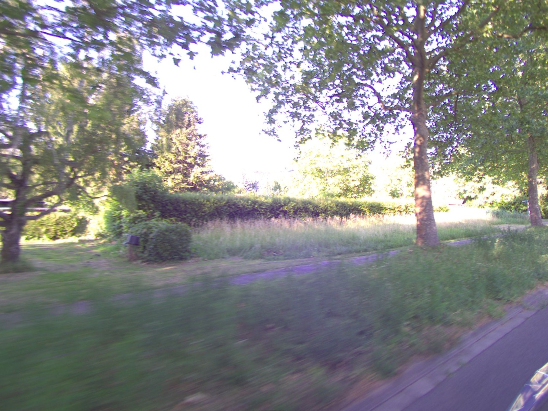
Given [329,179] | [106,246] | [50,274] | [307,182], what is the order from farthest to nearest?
[307,182] → [329,179] → [106,246] → [50,274]

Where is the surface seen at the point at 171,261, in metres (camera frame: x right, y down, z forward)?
(-4.26, 2.25, 14.13)

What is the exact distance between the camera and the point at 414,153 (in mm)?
11254

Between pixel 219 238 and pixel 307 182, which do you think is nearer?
pixel 219 238

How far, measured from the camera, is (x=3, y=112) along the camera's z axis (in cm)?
1170

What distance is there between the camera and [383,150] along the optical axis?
15.3m

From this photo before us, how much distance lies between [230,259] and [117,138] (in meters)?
6.52

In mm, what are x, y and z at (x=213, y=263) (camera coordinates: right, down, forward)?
(-2464, 2258, 13892)

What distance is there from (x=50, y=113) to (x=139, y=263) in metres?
6.92

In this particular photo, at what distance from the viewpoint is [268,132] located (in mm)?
16162

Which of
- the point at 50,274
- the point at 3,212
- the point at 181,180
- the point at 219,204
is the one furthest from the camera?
the point at 181,180

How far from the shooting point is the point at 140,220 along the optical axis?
64.1 ft

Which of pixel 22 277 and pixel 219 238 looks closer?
pixel 22 277

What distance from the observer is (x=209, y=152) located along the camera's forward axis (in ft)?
131

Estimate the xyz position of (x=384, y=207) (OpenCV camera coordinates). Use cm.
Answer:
(1095, 13, 3358)

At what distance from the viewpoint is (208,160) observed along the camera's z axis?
129 feet

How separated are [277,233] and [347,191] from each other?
18593mm

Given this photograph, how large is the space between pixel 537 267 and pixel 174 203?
1820 centimetres

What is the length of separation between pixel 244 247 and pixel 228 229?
2258mm

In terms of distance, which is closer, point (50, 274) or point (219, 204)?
point (50, 274)

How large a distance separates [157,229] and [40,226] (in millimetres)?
10804

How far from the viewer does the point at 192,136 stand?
39.6 meters

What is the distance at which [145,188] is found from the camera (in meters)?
19.7
